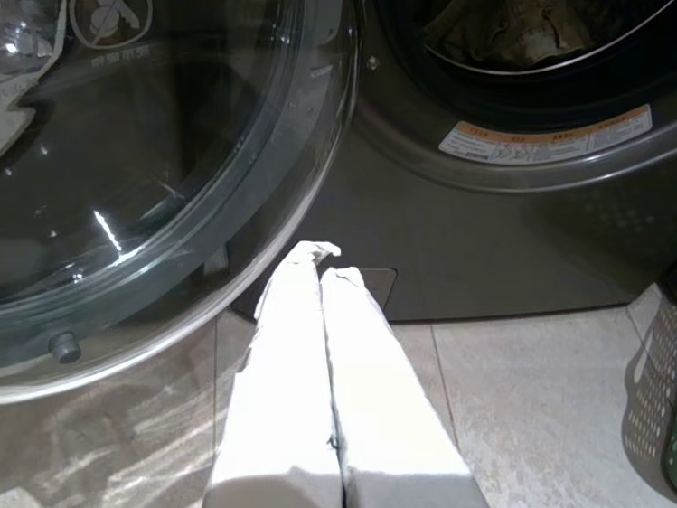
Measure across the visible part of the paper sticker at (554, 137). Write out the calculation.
Real size ≈ 24.4 cm
Edges: (438, 148), (651, 129)
Size in the image = √((651 - 438)² + (148 - 129)²) = 214 px
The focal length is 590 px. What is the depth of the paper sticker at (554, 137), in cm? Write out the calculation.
Distance from the camera = focal length · real size / size in the image = 590 · 24.4 / 214 = 67.3 cm
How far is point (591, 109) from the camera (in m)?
0.646
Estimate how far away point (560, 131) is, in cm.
65.4
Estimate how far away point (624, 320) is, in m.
0.931
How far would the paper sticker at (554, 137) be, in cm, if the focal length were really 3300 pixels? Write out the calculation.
Distance from the camera = focal length · real size / size in the image = 3300 · 24.4 / 214 = 376.3 cm
